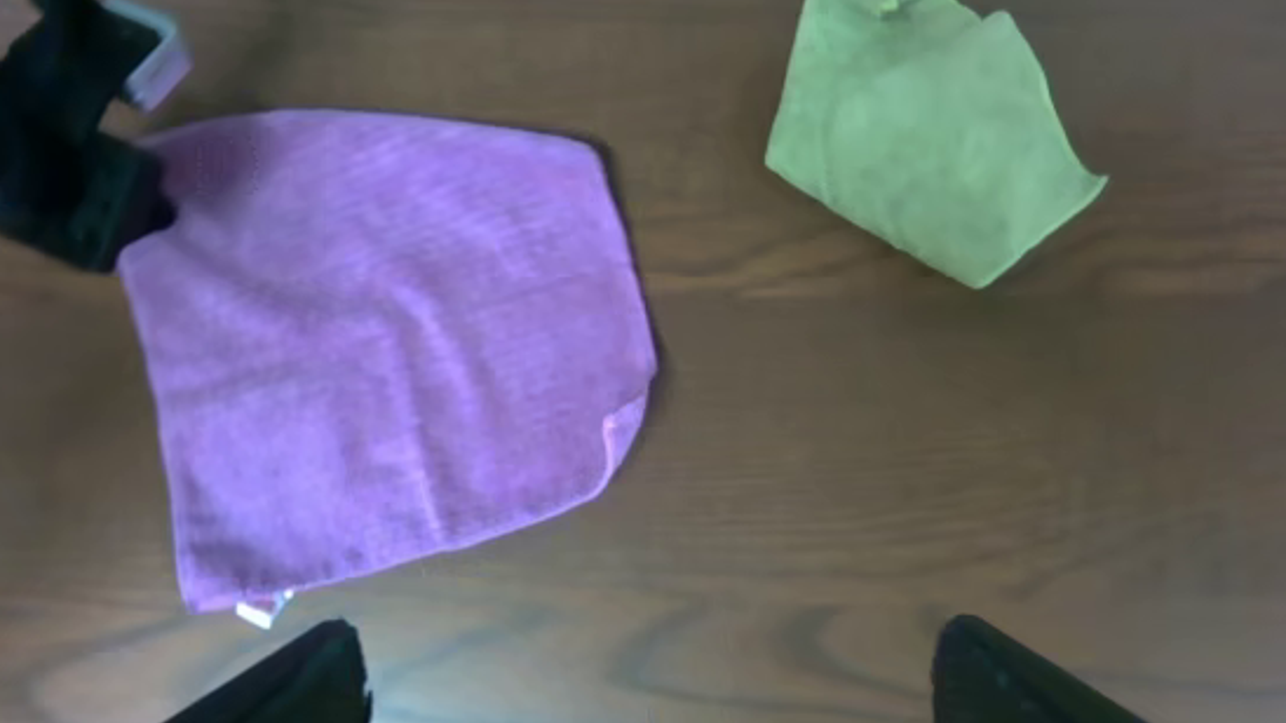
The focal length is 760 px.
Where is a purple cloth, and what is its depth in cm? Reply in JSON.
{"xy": [388, 303], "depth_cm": 45.4}
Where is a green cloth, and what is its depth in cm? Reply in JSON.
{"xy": [918, 139], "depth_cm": 44.7}
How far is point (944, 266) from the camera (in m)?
0.448
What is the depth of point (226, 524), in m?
0.426
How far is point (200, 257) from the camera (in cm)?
46.1
